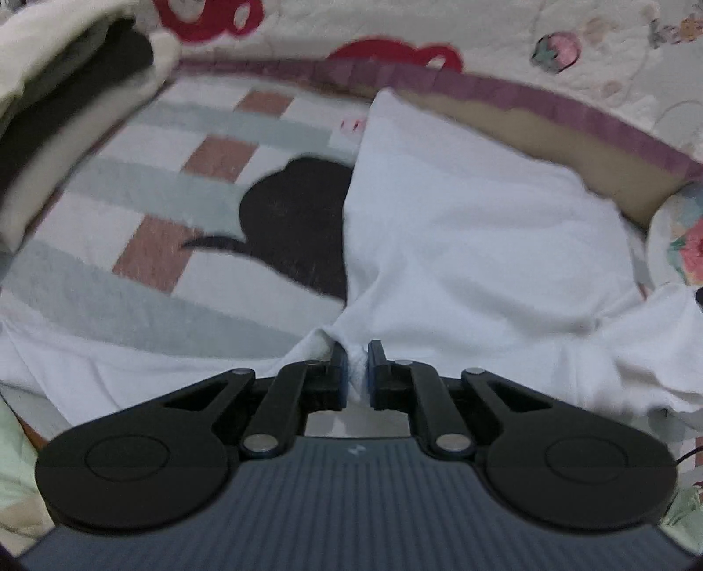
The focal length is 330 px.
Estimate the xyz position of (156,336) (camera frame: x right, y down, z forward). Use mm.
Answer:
(-154, 49, 220)

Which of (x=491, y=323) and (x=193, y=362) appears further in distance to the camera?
(x=491, y=323)

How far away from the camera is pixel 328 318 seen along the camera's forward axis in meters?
0.259

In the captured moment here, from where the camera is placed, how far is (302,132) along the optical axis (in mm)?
379

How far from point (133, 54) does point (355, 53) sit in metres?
0.318

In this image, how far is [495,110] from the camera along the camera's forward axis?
0.428 meters

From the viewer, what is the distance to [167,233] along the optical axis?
0.876ft

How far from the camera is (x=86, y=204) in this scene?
26.1 cm

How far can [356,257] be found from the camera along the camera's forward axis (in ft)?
0.924

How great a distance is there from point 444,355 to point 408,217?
14.5cm

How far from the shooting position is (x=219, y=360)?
0.733ft

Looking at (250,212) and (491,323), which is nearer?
(491,323)

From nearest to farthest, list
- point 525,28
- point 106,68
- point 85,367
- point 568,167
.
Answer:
point 85,367 → point 106,68 → point 525,28 → point 568,167

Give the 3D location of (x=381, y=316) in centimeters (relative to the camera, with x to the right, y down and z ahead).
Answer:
(1.9, 3.1, 23.7)

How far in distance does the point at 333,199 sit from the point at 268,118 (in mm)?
162

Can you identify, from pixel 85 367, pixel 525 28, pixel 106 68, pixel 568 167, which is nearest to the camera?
pixel 85 367

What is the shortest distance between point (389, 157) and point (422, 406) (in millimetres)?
337

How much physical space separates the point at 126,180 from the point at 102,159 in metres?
0.068

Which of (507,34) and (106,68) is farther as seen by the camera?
(507,34)

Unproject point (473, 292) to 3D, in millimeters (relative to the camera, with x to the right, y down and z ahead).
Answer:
(102, 17, 275)

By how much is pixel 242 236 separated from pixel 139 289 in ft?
0.343

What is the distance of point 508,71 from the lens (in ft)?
1.224

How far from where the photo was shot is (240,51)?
42.2cm
